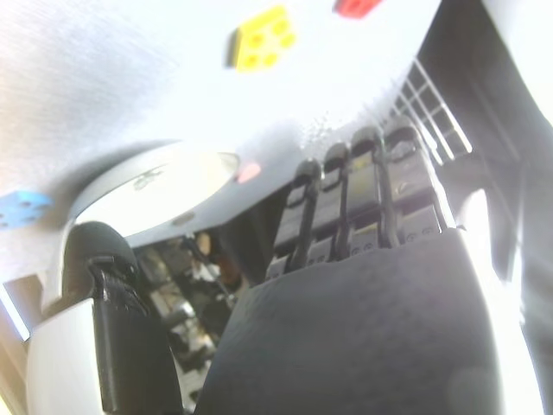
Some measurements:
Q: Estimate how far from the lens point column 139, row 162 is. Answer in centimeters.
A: 21.0 cm
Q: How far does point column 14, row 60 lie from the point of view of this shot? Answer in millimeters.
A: 109 mm
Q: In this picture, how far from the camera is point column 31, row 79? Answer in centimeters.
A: 12.2 cm
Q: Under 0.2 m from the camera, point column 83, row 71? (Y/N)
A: Y
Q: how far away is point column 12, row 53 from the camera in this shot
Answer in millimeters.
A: 107 mm
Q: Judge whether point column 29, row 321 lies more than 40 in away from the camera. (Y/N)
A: N
